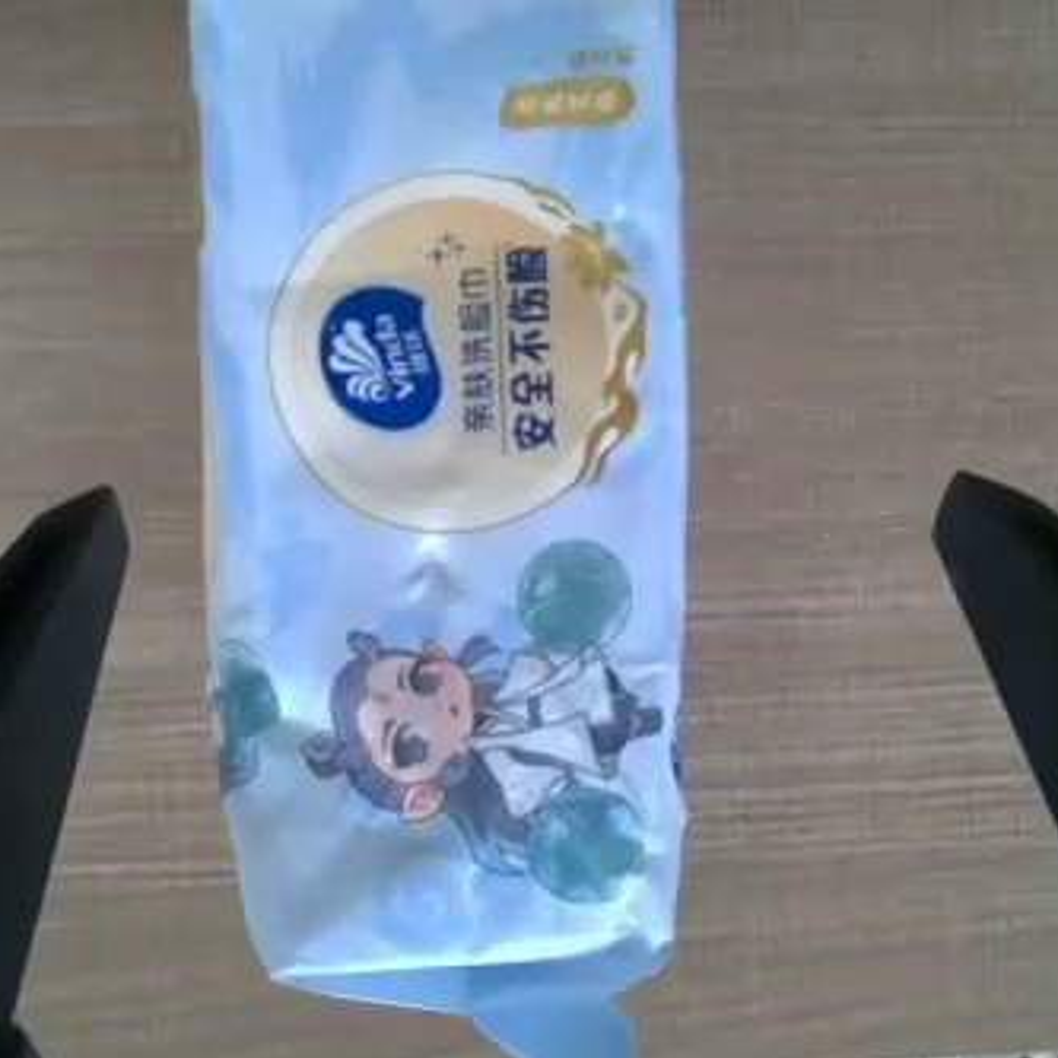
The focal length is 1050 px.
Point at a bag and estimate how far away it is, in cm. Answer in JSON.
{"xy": [443, 370], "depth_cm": 16.5}
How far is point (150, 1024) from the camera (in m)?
0.282
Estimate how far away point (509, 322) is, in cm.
16.4
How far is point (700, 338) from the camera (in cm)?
26.9
